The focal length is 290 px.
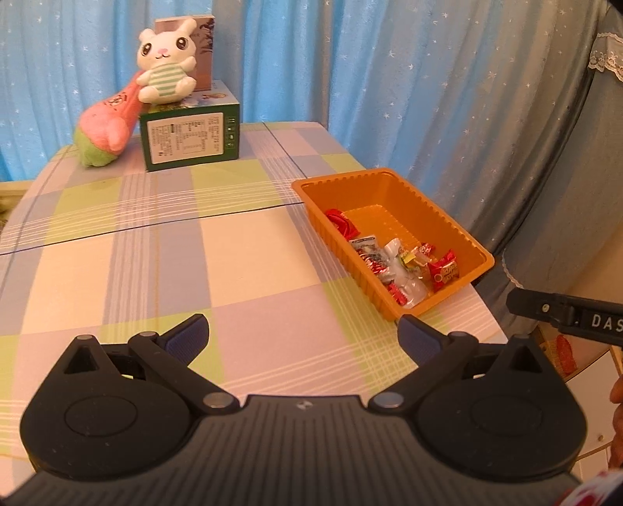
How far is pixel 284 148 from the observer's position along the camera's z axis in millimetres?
671

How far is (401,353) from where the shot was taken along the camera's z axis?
0.33 metres

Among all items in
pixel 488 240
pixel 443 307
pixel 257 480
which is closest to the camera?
pixel 257 480

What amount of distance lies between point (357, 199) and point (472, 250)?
221 millimetres

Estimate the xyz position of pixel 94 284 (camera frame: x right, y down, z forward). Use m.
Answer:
(-0.290, 0.053, 0.326)

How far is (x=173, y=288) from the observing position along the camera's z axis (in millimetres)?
351

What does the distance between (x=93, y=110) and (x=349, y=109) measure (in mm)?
761

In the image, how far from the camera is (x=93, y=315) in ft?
0.96

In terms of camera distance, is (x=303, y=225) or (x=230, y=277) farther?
(x=303, y=225)

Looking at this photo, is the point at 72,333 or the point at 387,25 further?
the point at 387,25

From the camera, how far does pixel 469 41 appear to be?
663 mm

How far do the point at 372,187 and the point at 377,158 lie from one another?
505mm

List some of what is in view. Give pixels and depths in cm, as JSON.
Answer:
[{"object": "box", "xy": [191, 136], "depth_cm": 52.2}]

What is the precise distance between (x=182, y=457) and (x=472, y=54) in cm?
110.0

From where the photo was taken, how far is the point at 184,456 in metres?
0.04

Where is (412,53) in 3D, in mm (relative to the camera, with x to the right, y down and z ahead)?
(329, -586, 698)

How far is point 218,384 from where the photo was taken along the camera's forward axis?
272mm

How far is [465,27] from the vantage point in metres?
0.63
